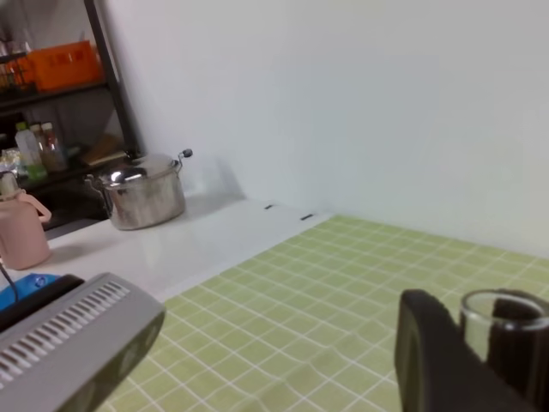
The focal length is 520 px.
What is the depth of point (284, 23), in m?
1.025
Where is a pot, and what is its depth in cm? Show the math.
Pixel: (141, 192)
Endpoints: (137, 159), (154, 225)
Size in pixels = sqrt((154 - 137)**2 + (225 - 159)**2) = 68 px
Physical size ~ 18.1 cm
Distance = focal length * physical size / size in pixels = 520 * 18.1 / 68 = 138.4 cm
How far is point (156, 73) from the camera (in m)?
1.522
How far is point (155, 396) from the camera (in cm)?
61.2
